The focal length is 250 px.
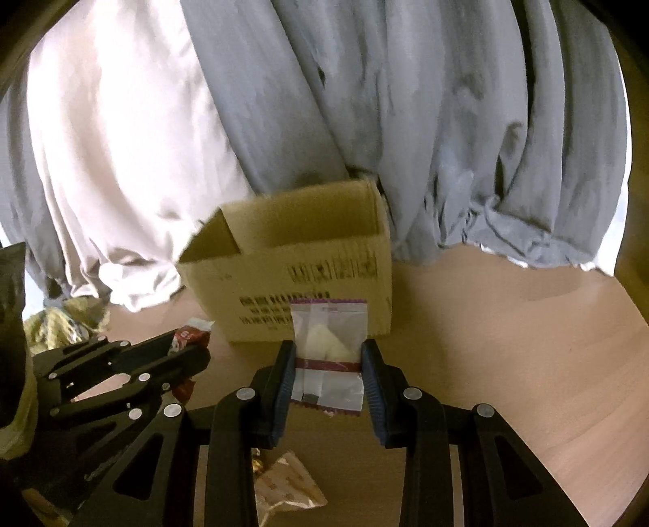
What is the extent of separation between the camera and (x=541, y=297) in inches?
11.10

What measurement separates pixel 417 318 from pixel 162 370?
0.294 metres

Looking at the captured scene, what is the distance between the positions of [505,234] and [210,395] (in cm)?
52.8

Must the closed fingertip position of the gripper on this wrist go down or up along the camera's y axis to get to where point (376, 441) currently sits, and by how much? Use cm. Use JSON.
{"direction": "down", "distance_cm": 12.6}

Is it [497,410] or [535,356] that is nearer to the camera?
[497,410]

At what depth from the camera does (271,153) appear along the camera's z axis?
333 millimetres

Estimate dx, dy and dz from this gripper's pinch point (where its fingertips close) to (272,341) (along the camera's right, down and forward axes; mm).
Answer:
(-73, 48, 194)

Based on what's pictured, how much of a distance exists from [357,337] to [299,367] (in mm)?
31

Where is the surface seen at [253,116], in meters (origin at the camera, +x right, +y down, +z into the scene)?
(-0.105, -0.234, 0.295)

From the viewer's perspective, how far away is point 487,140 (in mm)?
259

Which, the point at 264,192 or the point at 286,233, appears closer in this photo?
the point at 286,233

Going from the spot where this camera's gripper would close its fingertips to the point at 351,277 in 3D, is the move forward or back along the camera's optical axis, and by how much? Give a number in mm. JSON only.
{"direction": "forward", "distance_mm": 104}

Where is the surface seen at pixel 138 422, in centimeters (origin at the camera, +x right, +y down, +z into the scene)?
(-7.6, 5.9, 6.7)

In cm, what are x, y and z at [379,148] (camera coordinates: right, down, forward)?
(7.6, -18.4, 31.7)

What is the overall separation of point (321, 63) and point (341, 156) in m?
0.139

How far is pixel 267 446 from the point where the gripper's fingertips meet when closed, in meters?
0.071

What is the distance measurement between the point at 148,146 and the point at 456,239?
51.4 centimetres

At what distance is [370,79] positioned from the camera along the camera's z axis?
0.238 metres

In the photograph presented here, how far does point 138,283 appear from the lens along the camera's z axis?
454 mm

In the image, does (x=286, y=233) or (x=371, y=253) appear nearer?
(x=371, y=253)

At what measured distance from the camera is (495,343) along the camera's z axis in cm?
25.5

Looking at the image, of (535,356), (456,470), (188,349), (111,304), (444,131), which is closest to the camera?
(188,349)

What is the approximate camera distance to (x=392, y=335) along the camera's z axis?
11.85 inches

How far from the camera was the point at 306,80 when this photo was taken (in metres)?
0.233

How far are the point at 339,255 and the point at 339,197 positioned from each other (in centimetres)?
14.2

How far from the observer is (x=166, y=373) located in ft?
0.350

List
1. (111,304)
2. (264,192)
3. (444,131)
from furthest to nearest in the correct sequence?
(111,304)
(264,192)
(444,131)
